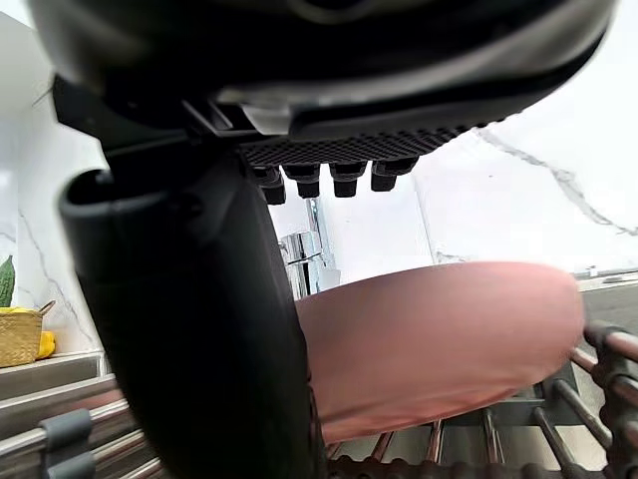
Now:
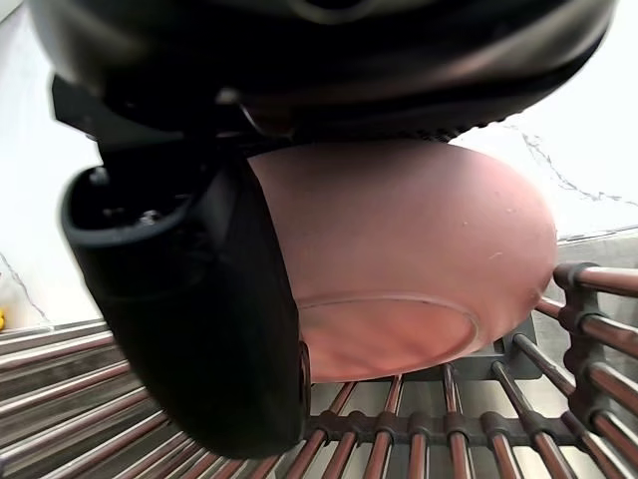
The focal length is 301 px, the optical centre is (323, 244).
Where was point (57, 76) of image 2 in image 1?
on the gripper
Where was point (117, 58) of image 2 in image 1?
on the gripper
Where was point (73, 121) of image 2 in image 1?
on the gripper
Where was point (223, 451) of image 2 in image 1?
out of view
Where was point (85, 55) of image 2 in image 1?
on the gripper
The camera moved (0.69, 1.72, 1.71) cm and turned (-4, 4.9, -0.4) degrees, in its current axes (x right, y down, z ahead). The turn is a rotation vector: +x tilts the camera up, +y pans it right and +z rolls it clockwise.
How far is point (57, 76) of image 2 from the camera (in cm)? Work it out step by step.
In image 1: it moves with the camera, so can't triangulate
Depth by eye ≈ 5.1 cm
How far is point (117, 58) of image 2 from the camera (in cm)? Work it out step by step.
In image 1: it moves with the camera, so can't triangulate
Depth by eye ≈ 4.5 cm
